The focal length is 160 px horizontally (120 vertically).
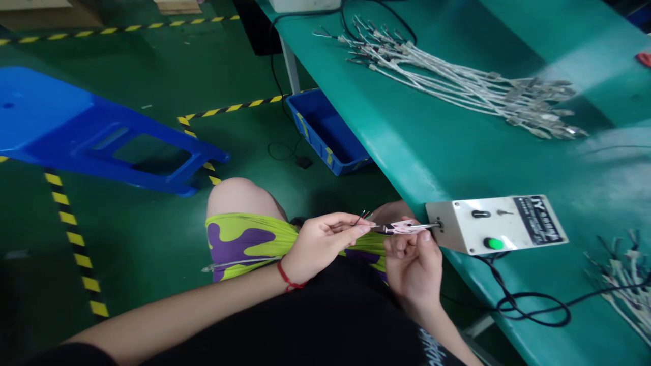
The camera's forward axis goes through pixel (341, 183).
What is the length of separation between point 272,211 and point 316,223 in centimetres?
29.3

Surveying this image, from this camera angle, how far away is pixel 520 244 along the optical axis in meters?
0.215

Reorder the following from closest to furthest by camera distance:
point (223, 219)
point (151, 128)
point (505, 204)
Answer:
point (505, 204) < point (223, 219) < point (151, 128)

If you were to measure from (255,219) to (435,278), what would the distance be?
392 millimetres

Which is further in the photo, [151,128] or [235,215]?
[151,128]

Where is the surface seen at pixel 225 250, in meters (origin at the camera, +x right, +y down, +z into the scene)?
(-0.268, 0.206, 0.368)

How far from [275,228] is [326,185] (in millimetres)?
631

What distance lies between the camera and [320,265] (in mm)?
207

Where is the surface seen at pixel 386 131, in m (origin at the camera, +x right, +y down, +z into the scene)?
(0.086, -0.131, 0.307)

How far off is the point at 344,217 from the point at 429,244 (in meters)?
0.123

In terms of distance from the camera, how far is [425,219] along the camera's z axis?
10.70 inches

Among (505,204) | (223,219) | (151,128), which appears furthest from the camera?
(151,128)

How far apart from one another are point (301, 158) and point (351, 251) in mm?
795

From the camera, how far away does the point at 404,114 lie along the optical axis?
324mm

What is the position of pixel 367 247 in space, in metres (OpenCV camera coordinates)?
(0.069, 0.235, 0.436)

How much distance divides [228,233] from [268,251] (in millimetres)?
110

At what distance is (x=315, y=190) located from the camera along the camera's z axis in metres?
1.025

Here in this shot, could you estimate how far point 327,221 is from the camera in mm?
234

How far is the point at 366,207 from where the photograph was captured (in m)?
1.022

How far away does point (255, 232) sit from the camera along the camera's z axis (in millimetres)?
387

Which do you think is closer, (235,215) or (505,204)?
(505,204)

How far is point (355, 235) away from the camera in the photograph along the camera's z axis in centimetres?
22.3
